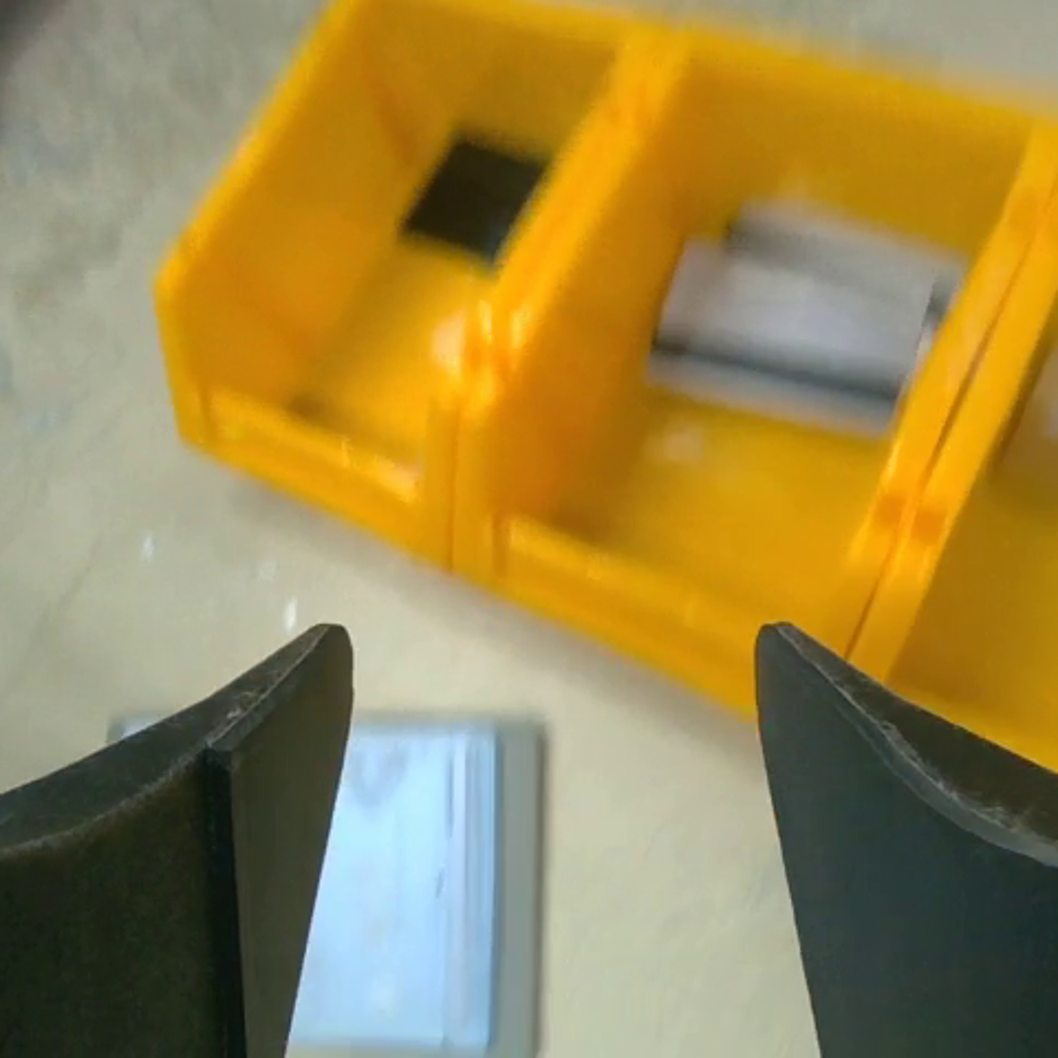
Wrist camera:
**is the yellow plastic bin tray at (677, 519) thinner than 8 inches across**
yep

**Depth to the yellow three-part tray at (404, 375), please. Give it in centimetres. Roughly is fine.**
37 centimetres

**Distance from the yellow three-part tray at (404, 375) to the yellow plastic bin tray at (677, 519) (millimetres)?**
122 millimetres

